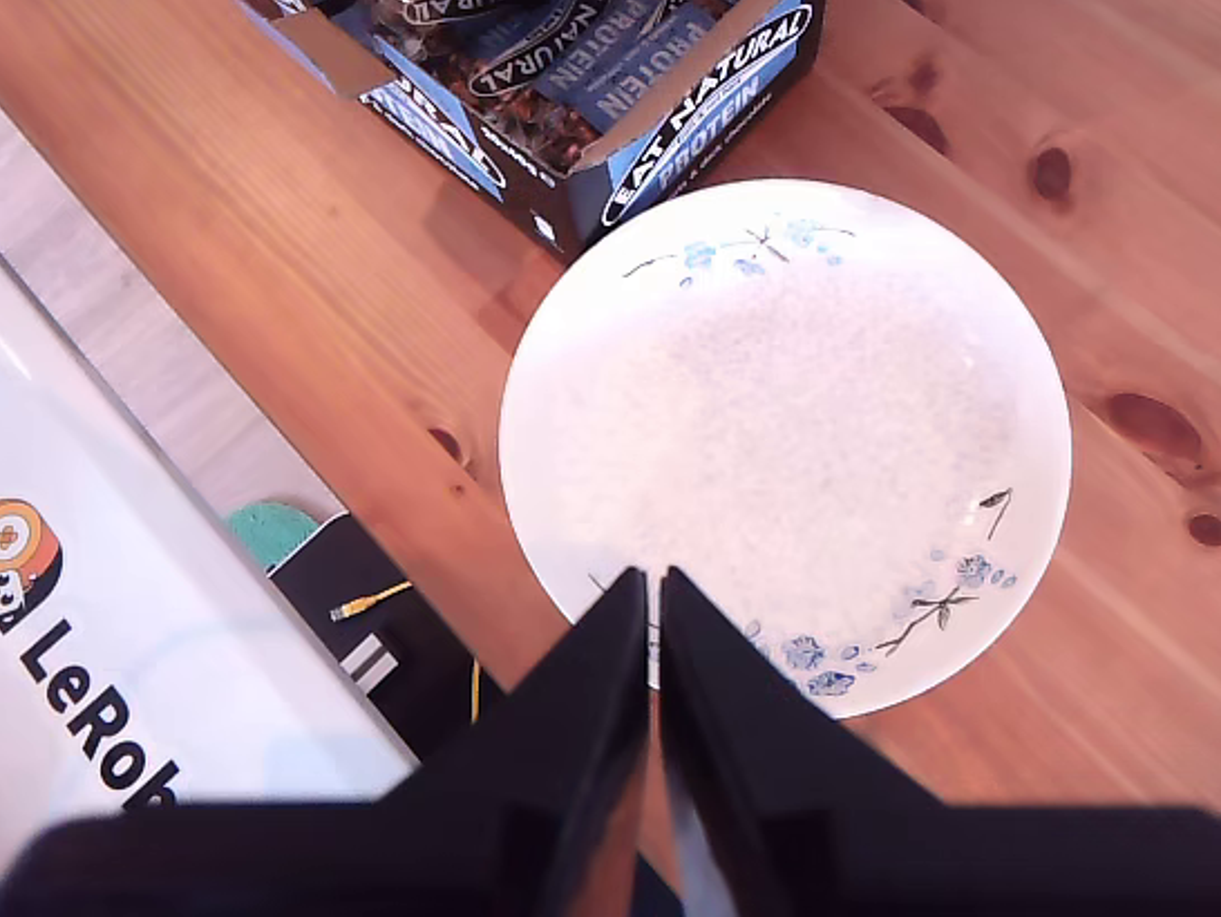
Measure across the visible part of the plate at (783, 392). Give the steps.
Physical size ≈ 19.3 cm
Edge pixels: (525, 335), (1059, 530)
Size in the image = √((1059 - 525)² + (530 - 335)²) = 568 px
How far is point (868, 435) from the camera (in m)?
0.374
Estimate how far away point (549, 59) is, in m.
0.429
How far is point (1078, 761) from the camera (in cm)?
34.0
